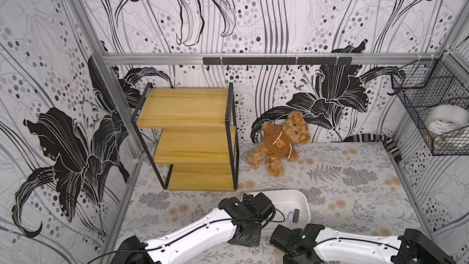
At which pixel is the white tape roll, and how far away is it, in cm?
(439, 120), 79.2 cm
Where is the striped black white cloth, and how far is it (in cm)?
(389, 143), 123.3 cm
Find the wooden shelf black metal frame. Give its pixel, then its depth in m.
(192, 142), 1.015 m
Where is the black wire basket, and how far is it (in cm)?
(440, 95), 91.7 cm
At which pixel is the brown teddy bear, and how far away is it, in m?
(280, 141), 1.120 m
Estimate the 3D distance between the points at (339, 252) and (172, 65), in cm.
84.6
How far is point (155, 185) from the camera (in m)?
1.094
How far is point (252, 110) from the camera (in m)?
1.141
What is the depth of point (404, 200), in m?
1.044
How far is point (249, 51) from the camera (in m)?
0.943
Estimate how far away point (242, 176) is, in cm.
112.1
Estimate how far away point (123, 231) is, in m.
0.968
